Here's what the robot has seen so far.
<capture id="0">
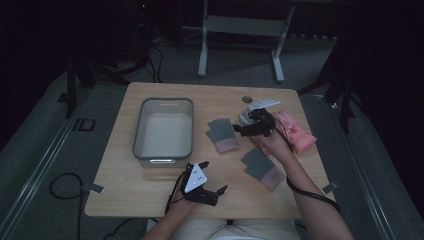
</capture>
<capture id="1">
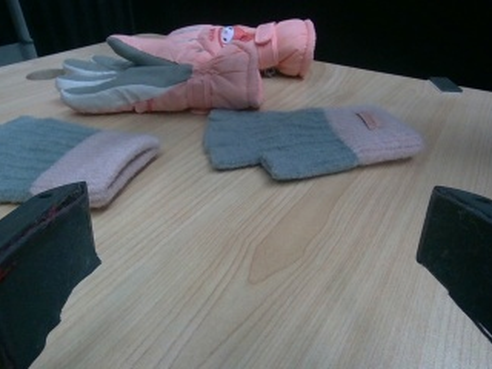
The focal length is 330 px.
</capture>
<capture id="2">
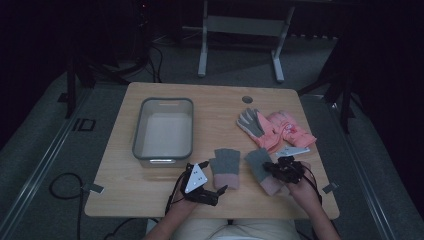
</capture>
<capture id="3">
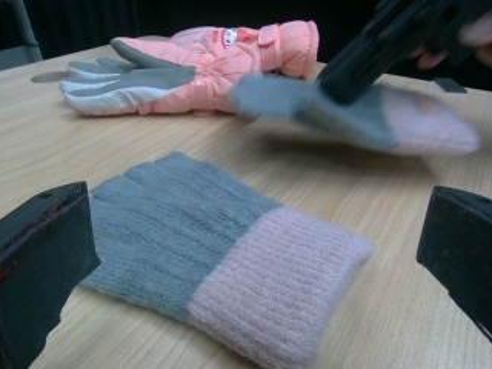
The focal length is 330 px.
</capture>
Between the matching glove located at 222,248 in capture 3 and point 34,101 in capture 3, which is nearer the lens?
the matching glove located at 222,248 in capture 3
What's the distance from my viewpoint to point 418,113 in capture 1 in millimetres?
336 mm
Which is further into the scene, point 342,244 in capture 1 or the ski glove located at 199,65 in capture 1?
the ski glove located at 199,65 in capture 1
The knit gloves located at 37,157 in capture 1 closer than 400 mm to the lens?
yes
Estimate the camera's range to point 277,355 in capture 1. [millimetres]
132 mm
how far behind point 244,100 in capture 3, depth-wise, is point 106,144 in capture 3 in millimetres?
45 mm
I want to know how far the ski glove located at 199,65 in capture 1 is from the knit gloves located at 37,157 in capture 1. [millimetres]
166 mm
